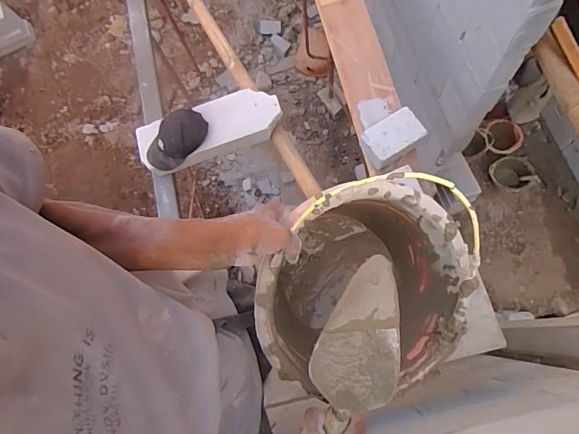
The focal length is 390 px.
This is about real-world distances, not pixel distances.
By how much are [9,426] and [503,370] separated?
2018 millimetres

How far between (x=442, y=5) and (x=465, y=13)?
251mm

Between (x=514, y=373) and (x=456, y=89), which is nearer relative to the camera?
(x=514, y=373)

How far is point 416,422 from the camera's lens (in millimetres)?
1308

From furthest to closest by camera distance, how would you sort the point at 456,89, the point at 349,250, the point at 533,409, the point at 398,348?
the point at 456,89, the point at 533,409, the point at 349,250, the point at 398,348

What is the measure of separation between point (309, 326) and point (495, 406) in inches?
38.75

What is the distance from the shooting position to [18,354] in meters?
0.200

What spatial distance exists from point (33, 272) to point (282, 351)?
0.334 meters

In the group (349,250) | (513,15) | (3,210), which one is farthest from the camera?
(513,15)

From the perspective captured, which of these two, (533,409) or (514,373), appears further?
(514,373)

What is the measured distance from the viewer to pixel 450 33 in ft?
6.398

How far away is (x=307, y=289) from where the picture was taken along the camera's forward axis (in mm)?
680

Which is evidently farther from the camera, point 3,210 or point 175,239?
point 175,239

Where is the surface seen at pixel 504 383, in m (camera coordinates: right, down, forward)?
(0.841, 0.651, 1.552)

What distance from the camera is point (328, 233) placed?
2.276ft

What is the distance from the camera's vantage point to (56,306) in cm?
23.8

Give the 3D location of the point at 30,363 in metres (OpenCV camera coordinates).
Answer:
(-0.136, 0.077, 0.204)

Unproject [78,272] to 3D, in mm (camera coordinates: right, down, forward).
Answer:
(-151, 40, 278)

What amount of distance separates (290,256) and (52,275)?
267mm

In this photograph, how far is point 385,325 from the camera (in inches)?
16.20

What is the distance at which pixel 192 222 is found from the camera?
41.8 cm

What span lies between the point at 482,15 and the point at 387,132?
0.636m

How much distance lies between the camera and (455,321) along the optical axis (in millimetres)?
519
